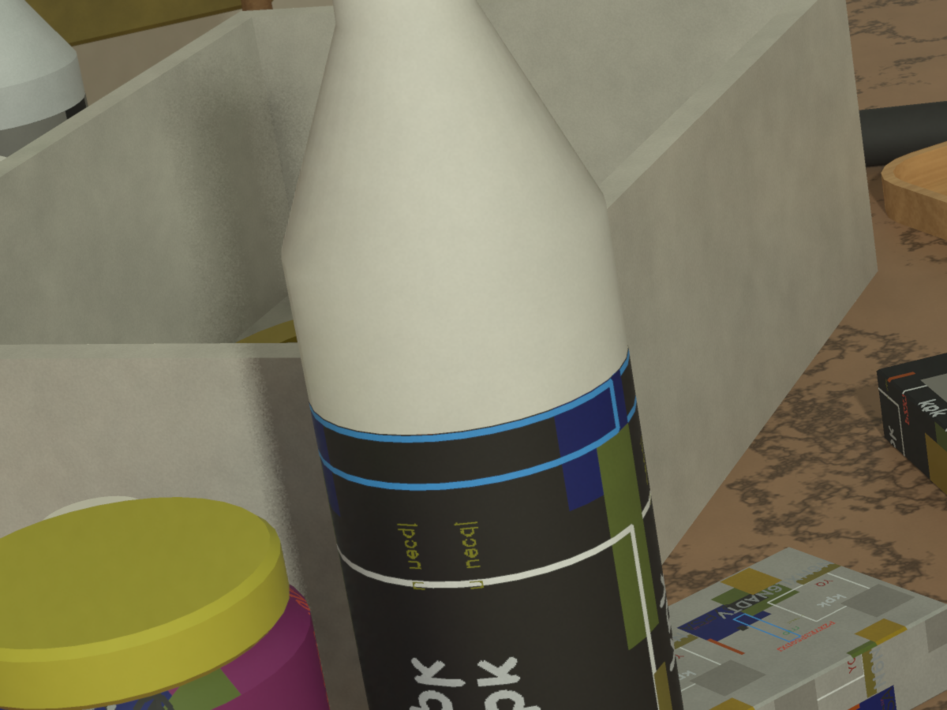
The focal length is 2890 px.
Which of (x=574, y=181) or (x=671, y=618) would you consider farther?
(x=671, y=618)

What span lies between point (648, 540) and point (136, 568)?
12.4cm

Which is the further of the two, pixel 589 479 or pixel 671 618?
pixel 671 618

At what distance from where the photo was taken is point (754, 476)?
96.9cm

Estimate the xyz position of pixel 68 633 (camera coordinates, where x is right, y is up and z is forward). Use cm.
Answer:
(-8.5, -5.9, 60.8)

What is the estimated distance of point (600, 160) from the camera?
1.15 metres

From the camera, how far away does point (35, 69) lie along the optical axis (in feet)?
3.80

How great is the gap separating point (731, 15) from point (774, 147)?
10.4cm

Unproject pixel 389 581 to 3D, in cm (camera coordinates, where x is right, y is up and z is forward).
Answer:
(-1.9, -5.2, 66.7)

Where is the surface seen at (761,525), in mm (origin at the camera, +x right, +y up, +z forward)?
(93, -55, 932)

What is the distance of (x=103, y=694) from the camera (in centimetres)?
60.4

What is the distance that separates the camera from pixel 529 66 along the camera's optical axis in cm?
114.9

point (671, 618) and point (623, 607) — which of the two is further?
point (671, 618)

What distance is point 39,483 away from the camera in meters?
0.85

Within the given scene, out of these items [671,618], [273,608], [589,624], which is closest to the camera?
[273,608]

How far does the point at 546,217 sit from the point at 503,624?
0.311ft

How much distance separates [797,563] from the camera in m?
0.84

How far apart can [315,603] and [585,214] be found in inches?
8.50

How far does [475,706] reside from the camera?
669 mm

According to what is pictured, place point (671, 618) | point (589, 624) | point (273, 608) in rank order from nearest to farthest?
point (273, 608), point (589, 624), point (671, 618)

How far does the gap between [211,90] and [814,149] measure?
25.1 cm

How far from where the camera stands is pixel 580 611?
66.4 cm
